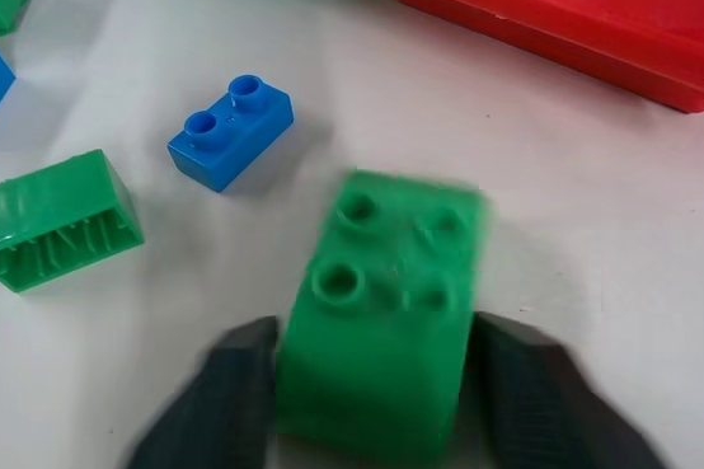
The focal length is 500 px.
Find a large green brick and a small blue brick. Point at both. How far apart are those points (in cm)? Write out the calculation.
Large green brick: at (383, 310), depth ≈ 9.0 cm
Small blue brick: at (231, 130), depth ≈ 13.5 cm
Offset across the image ≈ 6.0 cm
Depth offset = 13.5 − 9.0 = 4.5 cm
Straight-line distance = √(offset across the image² + depth offset²) = √(6.0² + 4.5²) = 7.5 cm
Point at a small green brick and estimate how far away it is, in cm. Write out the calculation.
Location: (51, 235)
Edge pixels: (30, 173), (67, 273)
Size in pixels = √((67 − 30)² + (273 − 173)²) = 107 px
Real size ≈ 2.5 cm
Distance from the camera = focal length × real size / size in pixels = 500 × 2.5 / 107 = 11.7 cm
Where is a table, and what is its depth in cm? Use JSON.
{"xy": [662, 215], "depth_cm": 12.2}
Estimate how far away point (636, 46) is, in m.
0.12
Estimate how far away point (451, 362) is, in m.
0.09
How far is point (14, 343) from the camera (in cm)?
12.0
